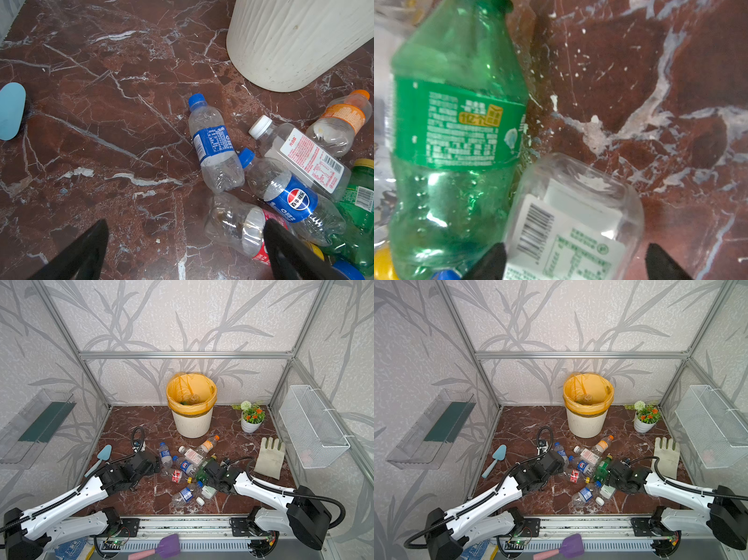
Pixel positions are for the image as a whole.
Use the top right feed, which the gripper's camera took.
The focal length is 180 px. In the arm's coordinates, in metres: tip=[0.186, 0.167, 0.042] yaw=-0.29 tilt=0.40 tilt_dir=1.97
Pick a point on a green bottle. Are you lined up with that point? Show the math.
Green bottle: at (457, 126)
Where the gripper would land: (571, 252)
Offset right in the image: about -0.043 m
Offset up in the image: about 0.061 m
Image right, in the arm's axes = (cos(yaw), sin(yaw)) = (cos(-0.29), sin(-0.29)) = (0.958, -0.286)
Image up, in the arm's axes = (-sin(yaw), cos(yaw)) = (0.286, 0.958)
Move = offset right * image right + offset up * image up = -0.043 * (0.958, -0.286) + 0.061 * (0.286, 0.958) = (-0.024, 0.071) m
New position = tip + move = (0.186, 0.167) + (-0.024, 0.071) = (0.162, 0.238) m
Length of the move = sqrt((-0.024)^2 + 0.071^2) = 0.075 m
Lined up (within 0.02 m)? 0.075 >= 0.02, so no
